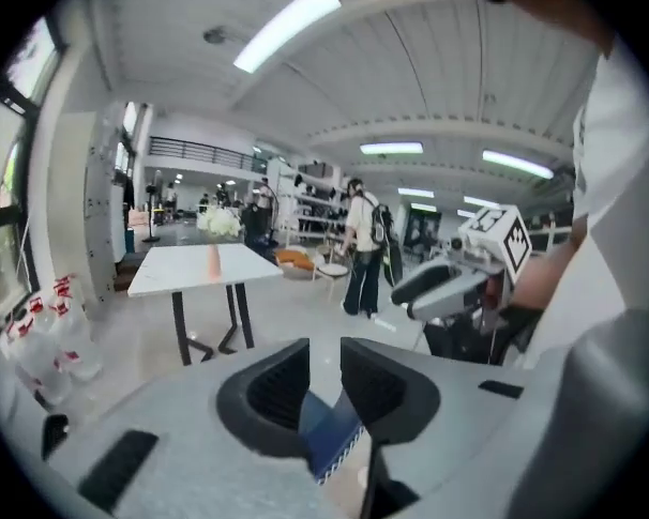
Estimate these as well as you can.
The spot at 468,208 is further than the spot at 255,117 by how much?

1.54 m

The spot at 394,152 is further than the spot at 288,270 by how much?

0.53 m

Let me know whether the spot at 282,292 is farther from the camera than 4 m. Reply YES or NO.

NO

From this vantage point, how far off is the spot at 404,118?

1.94 m

